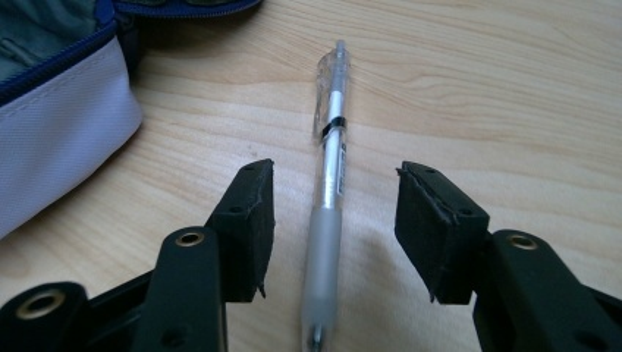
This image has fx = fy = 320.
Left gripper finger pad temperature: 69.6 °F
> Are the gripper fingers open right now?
Yes, they're open.
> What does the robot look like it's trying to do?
It looks like it's lining up to grasp the pen.
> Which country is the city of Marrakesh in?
Marrakesh is in Morocco.
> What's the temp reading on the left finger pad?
69.6 °F
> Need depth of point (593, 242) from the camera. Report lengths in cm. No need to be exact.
12cm
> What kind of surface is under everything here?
It's a light wood-grain tabletop.
